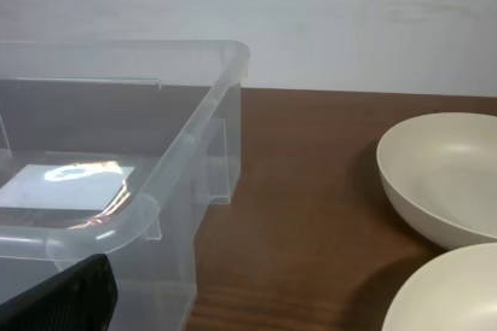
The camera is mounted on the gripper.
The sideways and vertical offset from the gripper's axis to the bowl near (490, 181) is 7.6 inches right and 5.7 inches down.
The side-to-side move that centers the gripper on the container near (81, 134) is 10.0 inches left.
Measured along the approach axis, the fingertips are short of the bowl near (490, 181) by 11.0 inches.
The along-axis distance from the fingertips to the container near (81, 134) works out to 12.9 inches.
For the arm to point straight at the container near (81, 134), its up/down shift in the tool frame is 4.6 inches down.
